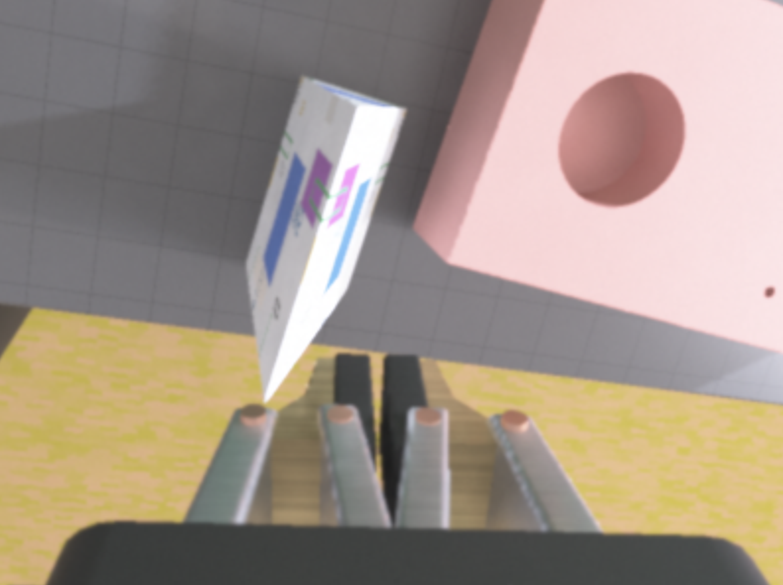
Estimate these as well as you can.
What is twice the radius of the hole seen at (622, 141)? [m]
0.045

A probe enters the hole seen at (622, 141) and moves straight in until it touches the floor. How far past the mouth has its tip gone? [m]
0.024

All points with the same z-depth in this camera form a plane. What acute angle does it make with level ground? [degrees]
24

